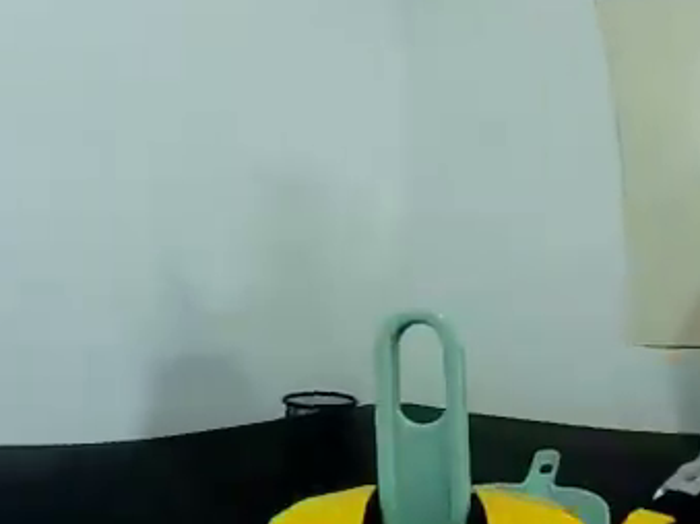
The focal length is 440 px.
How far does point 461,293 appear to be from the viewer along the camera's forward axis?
0.87m

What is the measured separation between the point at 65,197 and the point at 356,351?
0.64 metres

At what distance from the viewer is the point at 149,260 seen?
60.8 centimetres

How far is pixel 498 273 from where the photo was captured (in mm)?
815

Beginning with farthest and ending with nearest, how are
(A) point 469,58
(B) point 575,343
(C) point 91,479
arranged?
(A) point 469,58 → (B) point 575,343 → (C) point 91,479

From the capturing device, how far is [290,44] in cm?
79.4

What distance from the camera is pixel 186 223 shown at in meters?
0.66

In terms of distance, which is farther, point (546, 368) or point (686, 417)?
point (546, 368)

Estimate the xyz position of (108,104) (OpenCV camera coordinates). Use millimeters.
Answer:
(-373, -238, 555)

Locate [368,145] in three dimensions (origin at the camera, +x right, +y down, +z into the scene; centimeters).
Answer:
(3.6, -25.8, 94.5)

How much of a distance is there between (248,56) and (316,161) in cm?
25.1

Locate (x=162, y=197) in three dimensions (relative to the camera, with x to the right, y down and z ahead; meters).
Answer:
(-0.292, -0.101, 0.624)

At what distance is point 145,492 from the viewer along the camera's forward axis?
37.2 cm

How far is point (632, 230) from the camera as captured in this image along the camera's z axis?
63.6 cm

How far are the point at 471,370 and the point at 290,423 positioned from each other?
19.23 inches

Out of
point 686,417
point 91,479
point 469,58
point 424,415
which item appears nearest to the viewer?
point 91,479

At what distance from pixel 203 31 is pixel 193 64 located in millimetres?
72

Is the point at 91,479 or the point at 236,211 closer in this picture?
the point at 91,479

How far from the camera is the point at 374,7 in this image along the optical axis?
3.170 feet

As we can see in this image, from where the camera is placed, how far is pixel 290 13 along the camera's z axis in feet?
2.60

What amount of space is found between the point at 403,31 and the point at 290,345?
838mm

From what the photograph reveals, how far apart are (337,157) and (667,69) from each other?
686mm

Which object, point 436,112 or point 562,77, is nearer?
point 562,77
